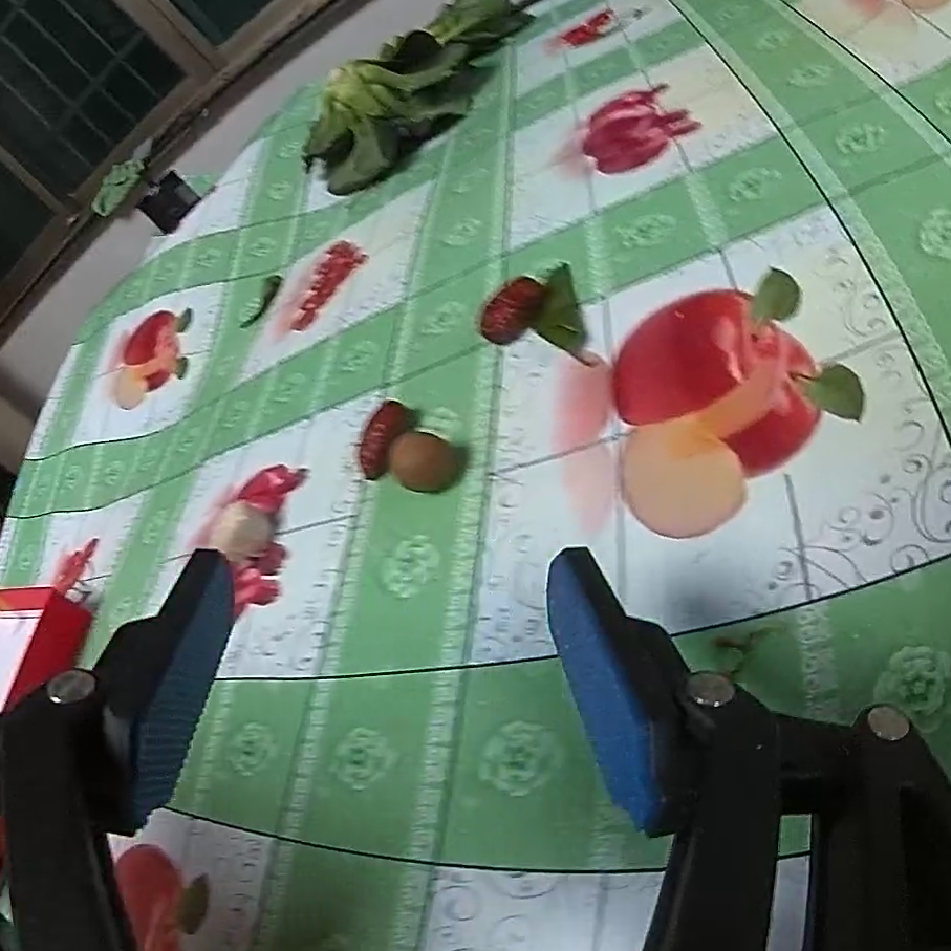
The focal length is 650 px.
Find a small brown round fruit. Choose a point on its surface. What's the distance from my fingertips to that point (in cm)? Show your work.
Where the fingertips would meet: at (392, 579), depth ~ 12.9 cm
Small brown round fruit: at (426, 463), depth ~ 21.7 cm
Ahead = object depth - fingertip depth = 21.7 - 12.9 = 8.8 cm
Right of the fingertips ~ 1.2 cm
Down from the fingertips ~ -1.5 cm
Distance = sqrt(ahead**2 + right**2 + down**2) = sqrt(8.8**2 + 1.2**2 + (-1.5)**2) = 9.0 cm
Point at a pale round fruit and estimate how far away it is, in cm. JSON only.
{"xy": [683, 478], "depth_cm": 16.5}
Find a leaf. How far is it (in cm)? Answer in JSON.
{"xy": [775, 298], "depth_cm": 17.7}
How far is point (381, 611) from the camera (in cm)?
20.7
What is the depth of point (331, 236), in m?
0.47
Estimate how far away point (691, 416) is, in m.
0.17
